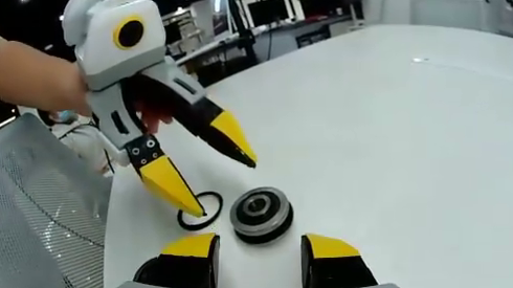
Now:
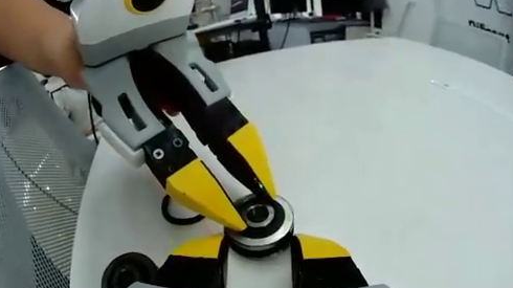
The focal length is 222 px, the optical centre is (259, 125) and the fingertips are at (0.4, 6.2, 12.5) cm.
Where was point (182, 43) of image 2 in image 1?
[164, 66]
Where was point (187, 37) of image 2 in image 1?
[166, 61]
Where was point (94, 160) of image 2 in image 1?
[112, 191]
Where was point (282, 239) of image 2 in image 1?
[282, 225]
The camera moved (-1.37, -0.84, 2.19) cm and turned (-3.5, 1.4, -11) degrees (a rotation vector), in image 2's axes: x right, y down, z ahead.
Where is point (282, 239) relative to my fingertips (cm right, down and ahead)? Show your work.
In image 1: (282, 225)
Lens distortion: too large to triangulate
Depth ≈ 11.1 cm
Right of the camera ≈ 1.3 cm
Down from the camera ≈ 6.3 cm
Offset = (right, down, depth) - fingertips = (1.3, 6.3, 11.1) - (0.4, 6.2, 12.5) = (0.9, 0.1, -1.4) cm
Is that point where the fingertips would close? yes
